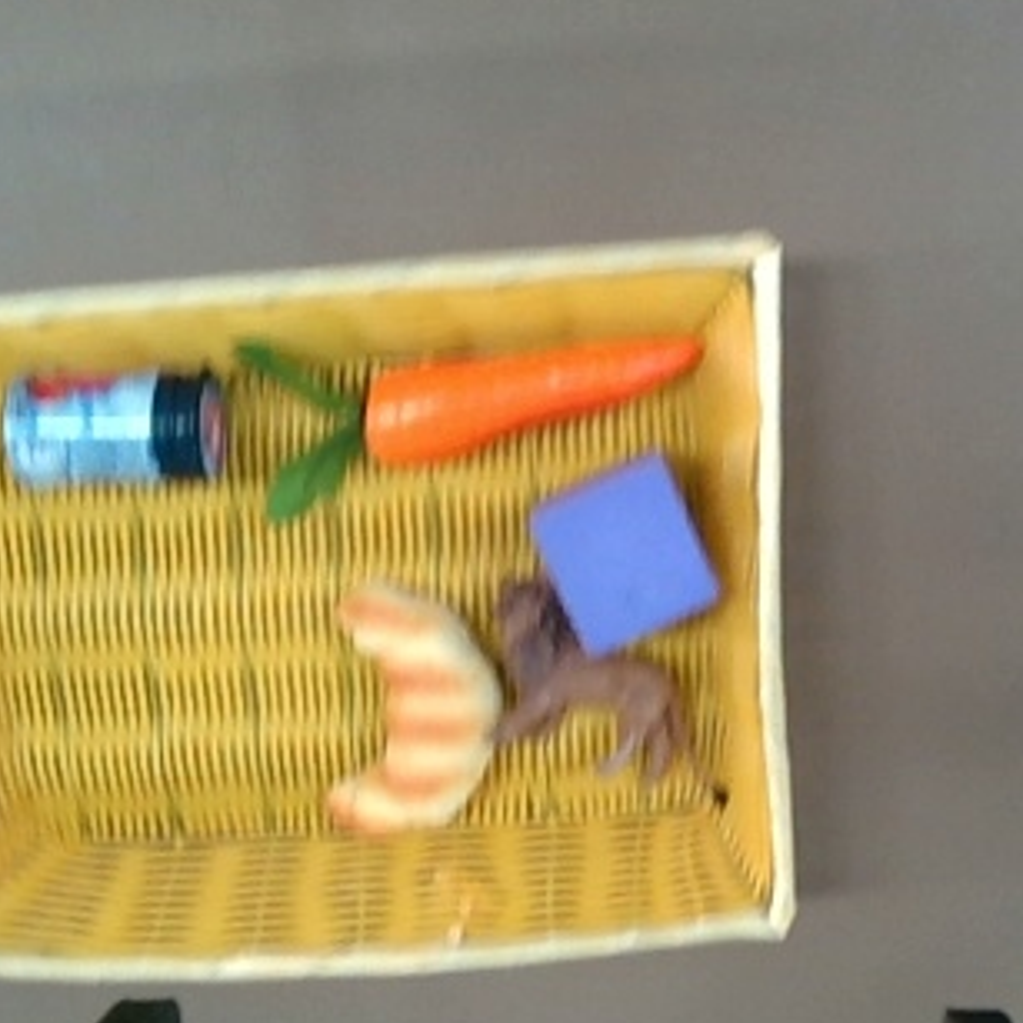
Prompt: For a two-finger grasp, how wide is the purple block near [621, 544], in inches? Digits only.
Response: 2.4

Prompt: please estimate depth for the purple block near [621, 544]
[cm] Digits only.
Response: 52.0

